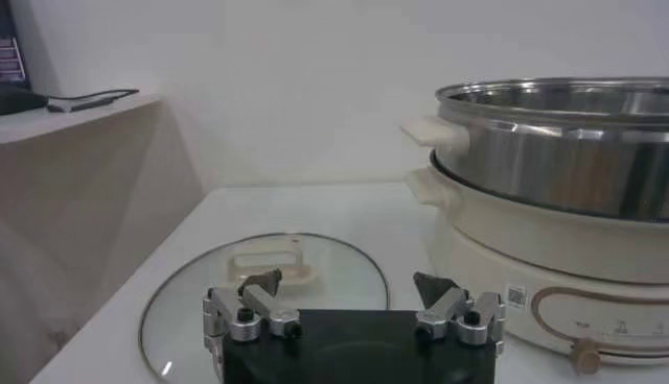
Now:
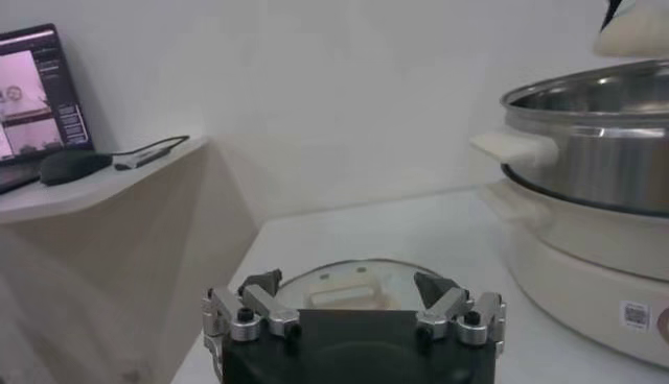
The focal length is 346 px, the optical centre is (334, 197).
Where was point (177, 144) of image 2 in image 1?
[122, 96]
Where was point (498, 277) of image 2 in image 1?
[418, 260]
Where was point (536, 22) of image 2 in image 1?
[494, 27]
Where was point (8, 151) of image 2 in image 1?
out of view
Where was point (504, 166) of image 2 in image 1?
[432, 155]
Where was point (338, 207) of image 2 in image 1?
[287, 182]
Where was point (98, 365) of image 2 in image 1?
[20, 321]
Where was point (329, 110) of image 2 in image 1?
[288, 84]
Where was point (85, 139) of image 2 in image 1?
[21, 77]
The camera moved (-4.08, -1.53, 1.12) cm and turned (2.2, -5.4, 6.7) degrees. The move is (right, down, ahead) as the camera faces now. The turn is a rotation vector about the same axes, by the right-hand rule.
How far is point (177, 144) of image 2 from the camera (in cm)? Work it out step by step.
In image 1: (122, 96)
Lens distortion: small
Without the rotation = (122, 96) rotated by (-2.2, 5.4, -6.7) degrees = (157, 137)
Parallax in x = 157 - 177 = -20 px
Pixels from centre = 157 - 334 = -177 px
Depth = (focal length × move right - pixels from centre × move ahead) / parallax = (346 × (-4.08) - (-177) × 1.12) / (-20) = (-1411.68 - (-198.24)) / (-20) = -1213.44 / (-20) = 60.7 cm
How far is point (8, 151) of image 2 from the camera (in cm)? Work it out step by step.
In image 1: out of view, so can't triangulate
Estimated depth ≈ 71.3 cm
